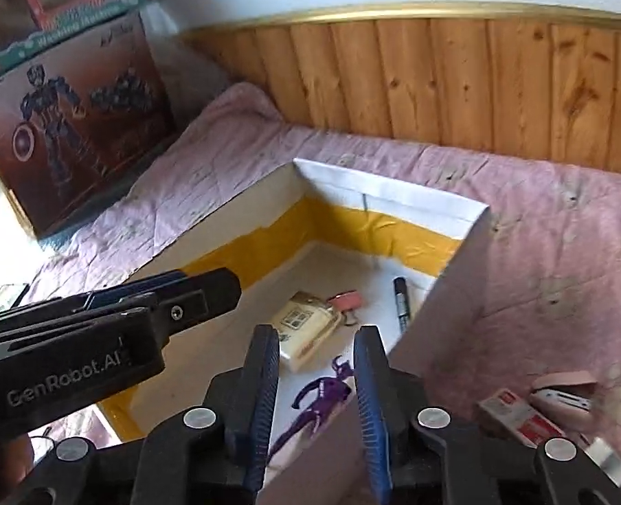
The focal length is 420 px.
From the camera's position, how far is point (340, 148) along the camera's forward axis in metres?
0.708

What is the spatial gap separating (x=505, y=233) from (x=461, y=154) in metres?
0.196

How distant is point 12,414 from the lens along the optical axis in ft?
0.229

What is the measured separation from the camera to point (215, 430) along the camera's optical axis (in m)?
0.078

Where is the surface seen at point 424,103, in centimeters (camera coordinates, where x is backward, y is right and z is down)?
(-62.5, 18.2, -23.5)

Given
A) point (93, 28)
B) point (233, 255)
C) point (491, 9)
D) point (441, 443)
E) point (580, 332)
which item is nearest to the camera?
point (441, 443)

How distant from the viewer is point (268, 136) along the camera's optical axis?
81.1 centimetres

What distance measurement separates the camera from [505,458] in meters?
0.070

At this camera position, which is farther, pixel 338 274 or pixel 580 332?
pixel 338 274

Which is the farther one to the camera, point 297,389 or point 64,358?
point 297,389

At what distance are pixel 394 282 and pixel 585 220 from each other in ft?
0.841

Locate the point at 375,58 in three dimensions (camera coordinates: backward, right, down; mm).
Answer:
(-628, 105, -312)

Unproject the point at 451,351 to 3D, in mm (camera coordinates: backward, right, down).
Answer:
(-352, 124, 88)

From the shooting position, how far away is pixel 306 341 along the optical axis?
37.7 cm

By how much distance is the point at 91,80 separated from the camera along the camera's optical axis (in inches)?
29.54

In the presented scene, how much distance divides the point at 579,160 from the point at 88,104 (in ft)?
2.990

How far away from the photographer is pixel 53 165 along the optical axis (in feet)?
2.394

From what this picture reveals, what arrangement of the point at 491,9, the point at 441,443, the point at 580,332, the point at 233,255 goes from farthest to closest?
the point at 491,9 → the point at 233,255 → the point at 580,332 → the point at 441,443

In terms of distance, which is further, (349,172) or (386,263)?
(386,263)

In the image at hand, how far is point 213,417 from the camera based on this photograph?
0.081m

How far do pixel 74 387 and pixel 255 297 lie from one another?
386mm

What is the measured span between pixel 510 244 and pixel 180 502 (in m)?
0.460

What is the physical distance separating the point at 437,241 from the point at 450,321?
0.272 feet
